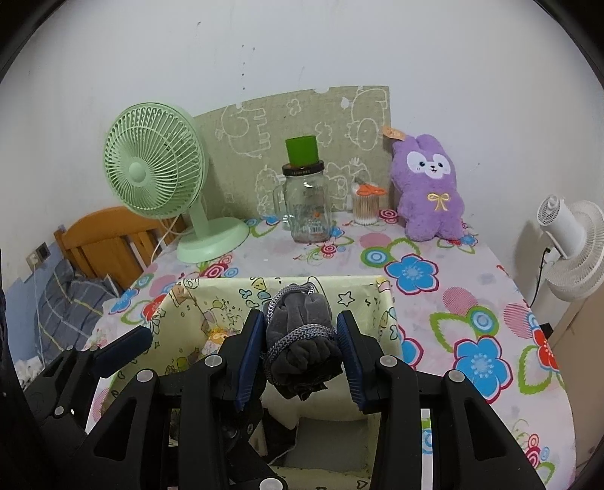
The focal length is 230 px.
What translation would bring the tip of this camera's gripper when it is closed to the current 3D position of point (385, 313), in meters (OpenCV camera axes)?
(0.057, 0.001, 0.019)

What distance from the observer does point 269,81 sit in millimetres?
382

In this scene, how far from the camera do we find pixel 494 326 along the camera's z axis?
20.2 centimetres

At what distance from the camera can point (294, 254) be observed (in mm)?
404

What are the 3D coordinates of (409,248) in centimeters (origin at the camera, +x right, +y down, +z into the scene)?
(18.4, -1.6, 36.3)

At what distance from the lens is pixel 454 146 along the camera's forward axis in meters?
0.394

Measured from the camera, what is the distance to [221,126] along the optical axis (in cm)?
44.9

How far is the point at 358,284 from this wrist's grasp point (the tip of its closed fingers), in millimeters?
67

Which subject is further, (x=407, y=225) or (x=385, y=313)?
(x=407, y=225)

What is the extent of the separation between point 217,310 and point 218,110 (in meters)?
0.452

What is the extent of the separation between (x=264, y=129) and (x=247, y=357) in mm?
488

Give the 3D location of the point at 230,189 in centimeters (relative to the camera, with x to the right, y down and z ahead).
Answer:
(-17.1, -17.0, 53.8)

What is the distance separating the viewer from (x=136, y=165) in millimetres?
274

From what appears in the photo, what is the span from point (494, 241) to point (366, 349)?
0.678m

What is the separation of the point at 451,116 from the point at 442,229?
0.270 m

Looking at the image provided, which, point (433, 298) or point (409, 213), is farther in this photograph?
point (409, 213)

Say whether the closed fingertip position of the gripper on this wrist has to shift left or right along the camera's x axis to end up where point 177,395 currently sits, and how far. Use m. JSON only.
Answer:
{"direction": "left", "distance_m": 0.043}

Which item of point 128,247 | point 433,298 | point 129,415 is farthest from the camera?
point 128,247

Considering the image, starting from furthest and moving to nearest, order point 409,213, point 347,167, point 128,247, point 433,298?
point 128,247 > point 347,167 > point 409,213 > point 433,298

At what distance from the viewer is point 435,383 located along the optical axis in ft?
0.219

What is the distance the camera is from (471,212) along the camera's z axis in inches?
18.47

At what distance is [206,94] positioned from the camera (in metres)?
0.402

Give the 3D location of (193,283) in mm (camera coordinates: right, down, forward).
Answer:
(-101, 24, 204)

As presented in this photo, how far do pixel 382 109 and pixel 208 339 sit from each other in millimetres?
505

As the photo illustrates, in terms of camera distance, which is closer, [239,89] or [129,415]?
[129,415]

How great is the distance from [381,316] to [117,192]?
1.537 ft

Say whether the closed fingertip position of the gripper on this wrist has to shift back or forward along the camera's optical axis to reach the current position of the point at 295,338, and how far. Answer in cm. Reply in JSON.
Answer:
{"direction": "back", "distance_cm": 3.0}
